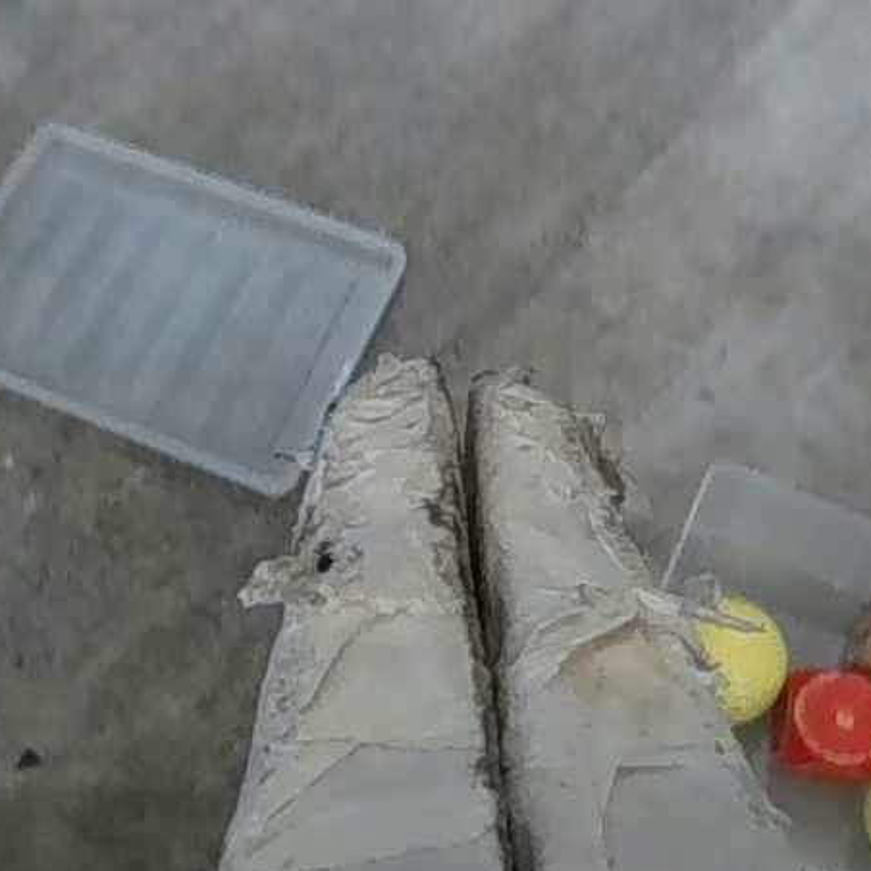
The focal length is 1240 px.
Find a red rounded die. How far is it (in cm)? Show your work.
Pixel: (837, 715)
Edge pixels: (829, 778), (841, 671)
Apparent size = √((841 - 829)² + (778 - 671)²) = 108 px
Actual size ≈ 5.3 cm
Distance from the camera = focal length × actual size / apparent size = 1240 × 5.3 / 108 = 60.9 cm
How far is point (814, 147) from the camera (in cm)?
80.0
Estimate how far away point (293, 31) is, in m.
0.866
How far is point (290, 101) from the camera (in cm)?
84.3
